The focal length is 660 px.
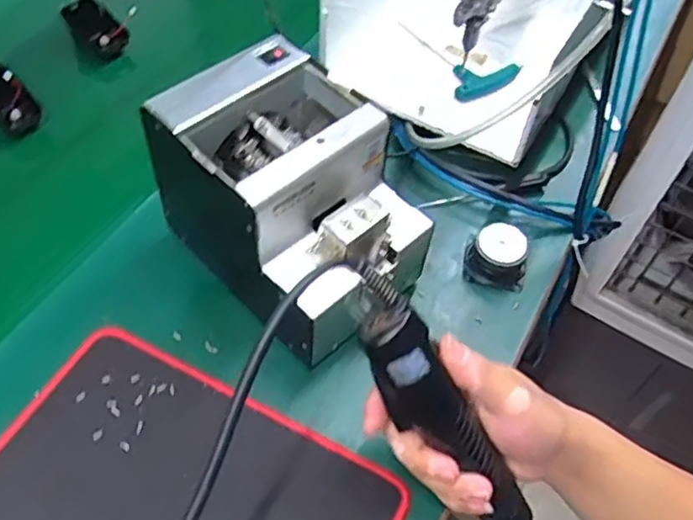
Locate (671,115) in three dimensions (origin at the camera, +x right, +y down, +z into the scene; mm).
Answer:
(351, -156, 719)

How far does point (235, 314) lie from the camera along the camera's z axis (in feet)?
1.73

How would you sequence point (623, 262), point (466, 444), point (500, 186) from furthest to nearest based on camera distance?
point (623, 262) → point (500, 186) → point (466, 444)

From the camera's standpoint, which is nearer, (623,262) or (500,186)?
(500,186)

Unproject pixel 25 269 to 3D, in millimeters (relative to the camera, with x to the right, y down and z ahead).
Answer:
(-381, 11, 782)

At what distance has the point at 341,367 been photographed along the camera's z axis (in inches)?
19.90

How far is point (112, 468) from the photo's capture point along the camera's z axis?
1.482 feet

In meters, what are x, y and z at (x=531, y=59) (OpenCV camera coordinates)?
(0.186, -0.201, 0.666)

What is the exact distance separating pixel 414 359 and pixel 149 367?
225 millimetres

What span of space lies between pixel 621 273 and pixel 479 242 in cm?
44.3

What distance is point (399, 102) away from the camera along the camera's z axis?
76.2cm

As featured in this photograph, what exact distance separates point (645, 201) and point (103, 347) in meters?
0.65

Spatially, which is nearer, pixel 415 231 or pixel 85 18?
pixel 415 231

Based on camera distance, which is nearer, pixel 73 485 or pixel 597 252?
pixel 73 485

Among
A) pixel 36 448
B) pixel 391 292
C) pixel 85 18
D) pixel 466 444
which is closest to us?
pixel 391 292

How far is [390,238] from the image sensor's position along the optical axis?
47.7 cm

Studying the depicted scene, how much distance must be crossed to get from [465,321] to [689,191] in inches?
15.24

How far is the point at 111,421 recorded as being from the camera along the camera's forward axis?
47.0 cm

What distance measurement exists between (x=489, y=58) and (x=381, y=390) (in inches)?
16.67

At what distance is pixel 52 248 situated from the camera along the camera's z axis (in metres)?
0.78

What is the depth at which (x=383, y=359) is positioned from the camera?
372 millimetres

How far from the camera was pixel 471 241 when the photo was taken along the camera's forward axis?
58.5cm

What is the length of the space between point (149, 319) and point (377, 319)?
22.9 centimetres
